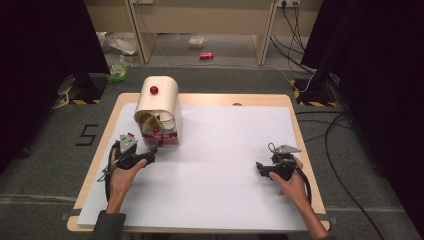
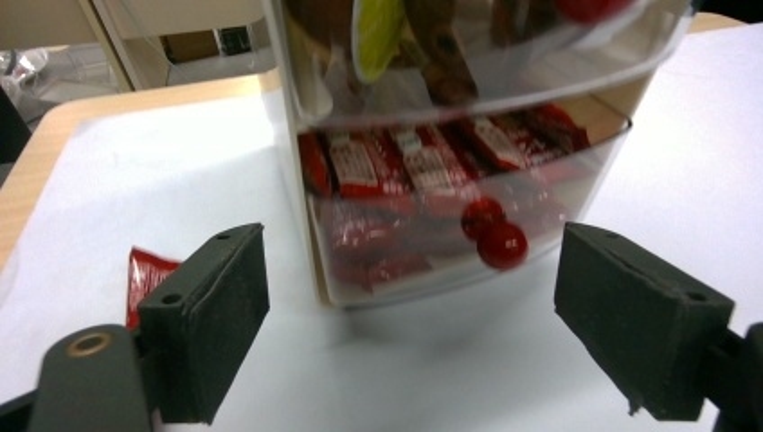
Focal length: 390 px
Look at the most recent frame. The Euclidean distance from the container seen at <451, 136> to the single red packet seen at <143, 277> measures 0.15 m.
